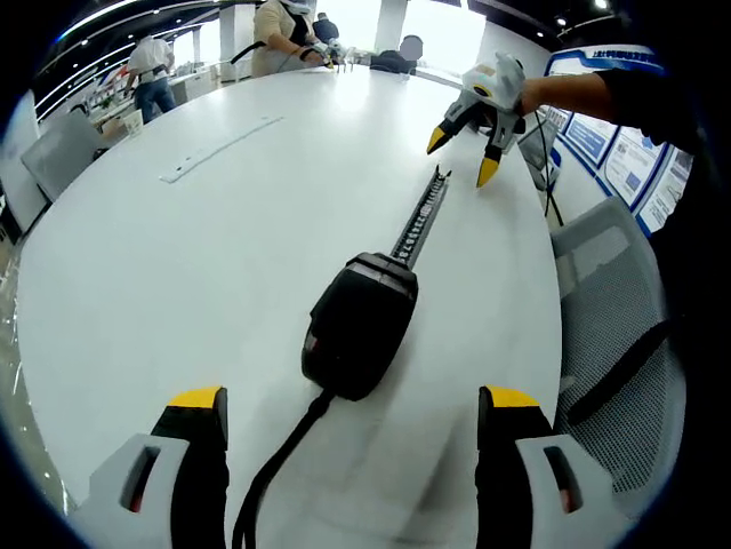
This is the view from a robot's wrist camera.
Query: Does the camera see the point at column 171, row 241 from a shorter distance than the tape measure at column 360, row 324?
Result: no
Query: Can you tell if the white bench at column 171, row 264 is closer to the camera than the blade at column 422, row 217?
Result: yes
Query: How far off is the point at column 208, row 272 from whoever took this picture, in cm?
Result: 20.3 cm
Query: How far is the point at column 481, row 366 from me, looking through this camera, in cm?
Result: 18.8 cm
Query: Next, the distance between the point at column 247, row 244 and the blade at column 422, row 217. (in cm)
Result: 19.4 cm
